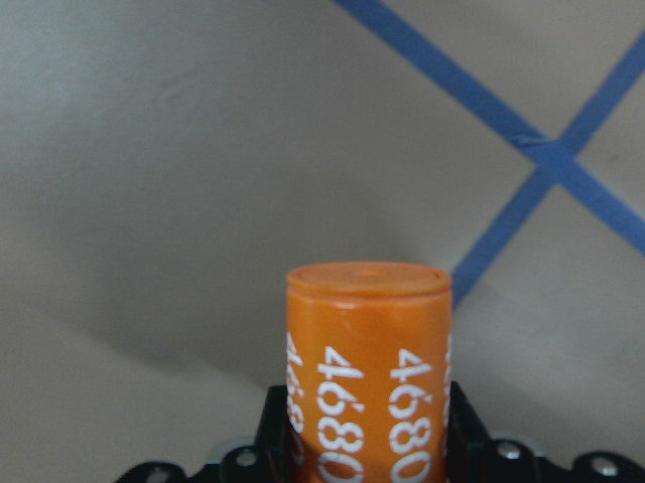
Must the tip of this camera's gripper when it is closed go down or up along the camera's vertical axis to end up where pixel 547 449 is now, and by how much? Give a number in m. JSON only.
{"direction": "down", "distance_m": 0.022}

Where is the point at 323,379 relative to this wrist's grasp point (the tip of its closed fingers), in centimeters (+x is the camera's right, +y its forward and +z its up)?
(-1.3, -4.2, 2.3)

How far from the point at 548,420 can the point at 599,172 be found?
95 millimetres

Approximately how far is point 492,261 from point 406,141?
55mm

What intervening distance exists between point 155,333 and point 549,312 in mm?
146

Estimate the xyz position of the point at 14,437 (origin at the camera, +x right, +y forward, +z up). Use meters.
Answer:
(-0.116, 0.174, -0.073)

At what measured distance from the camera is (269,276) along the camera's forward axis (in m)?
0.169

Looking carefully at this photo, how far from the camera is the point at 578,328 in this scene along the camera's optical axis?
17.6 cm

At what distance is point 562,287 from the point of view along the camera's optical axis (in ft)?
0.574

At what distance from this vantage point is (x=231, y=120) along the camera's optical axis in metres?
0.166

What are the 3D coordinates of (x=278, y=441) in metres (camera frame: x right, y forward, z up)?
(-0.012, 0.117, -0.050)

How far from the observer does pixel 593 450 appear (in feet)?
0.598

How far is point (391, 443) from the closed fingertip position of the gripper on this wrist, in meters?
0.048

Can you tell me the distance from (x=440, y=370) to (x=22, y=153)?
0.158m

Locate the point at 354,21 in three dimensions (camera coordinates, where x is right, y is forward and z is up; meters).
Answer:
(0.010, 0.164, 0.078)

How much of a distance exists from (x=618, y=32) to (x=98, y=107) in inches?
7.38

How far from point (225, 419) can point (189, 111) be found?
0.374 feet

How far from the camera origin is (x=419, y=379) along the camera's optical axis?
0.386ft

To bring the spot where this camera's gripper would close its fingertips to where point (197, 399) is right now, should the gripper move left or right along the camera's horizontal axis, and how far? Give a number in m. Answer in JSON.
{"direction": "left", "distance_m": 0.060}

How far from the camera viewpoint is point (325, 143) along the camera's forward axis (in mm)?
165

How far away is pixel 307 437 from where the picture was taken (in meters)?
0.121

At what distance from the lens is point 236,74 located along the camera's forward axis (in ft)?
0.543
